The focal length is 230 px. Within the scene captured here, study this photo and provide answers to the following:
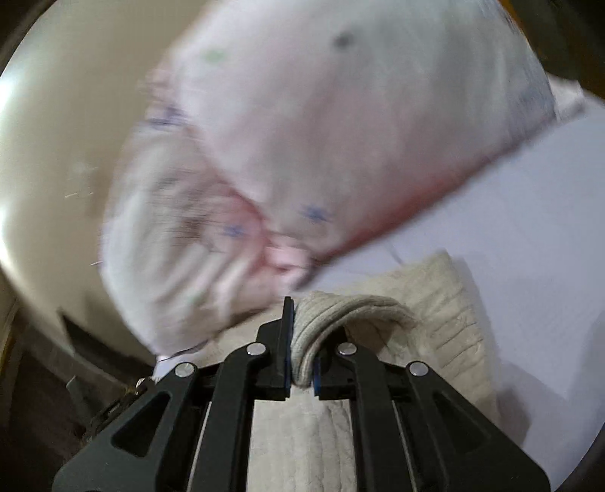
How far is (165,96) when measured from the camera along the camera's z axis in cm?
26.9

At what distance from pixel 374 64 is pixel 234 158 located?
7.09 inches

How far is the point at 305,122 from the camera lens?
189 millimetres

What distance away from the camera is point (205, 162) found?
29.6cm

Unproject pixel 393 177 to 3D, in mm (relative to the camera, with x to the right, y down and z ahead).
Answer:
(95, -71, 206)

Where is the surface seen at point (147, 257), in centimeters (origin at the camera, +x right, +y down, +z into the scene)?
(-25.5, 1.2, 33.7)

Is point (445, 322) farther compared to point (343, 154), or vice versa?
point (343, 154)

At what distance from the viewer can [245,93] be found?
7.41 inches

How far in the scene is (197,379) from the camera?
0.198 ft

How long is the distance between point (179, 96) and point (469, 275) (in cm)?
39.9

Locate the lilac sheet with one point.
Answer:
(529,227)

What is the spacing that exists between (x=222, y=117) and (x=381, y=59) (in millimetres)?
174

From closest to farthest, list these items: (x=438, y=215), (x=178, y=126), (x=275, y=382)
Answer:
(x=275, y=382) → (x=438, y=215) → (x=178, y=126)

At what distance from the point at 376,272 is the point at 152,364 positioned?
42.55 inches

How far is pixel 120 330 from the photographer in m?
0.83

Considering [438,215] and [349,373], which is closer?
[349,373]

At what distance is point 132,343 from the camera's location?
850mm

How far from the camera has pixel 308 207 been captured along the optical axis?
0.25m
